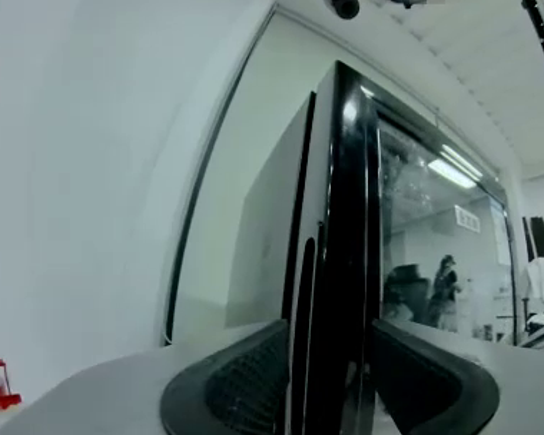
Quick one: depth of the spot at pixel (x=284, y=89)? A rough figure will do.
1.0 metres

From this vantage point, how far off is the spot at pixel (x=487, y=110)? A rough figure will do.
1.7 metres

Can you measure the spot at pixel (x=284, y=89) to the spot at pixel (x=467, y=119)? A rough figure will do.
2.4 metres

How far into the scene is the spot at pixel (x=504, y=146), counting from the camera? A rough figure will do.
2.0 metres

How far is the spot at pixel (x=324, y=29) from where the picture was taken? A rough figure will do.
1.2 metres

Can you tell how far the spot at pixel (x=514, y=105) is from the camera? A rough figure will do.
1.4 metres

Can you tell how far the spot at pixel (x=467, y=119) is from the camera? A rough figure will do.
1.8 metres

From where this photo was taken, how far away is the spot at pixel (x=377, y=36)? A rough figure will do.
1.3 metres

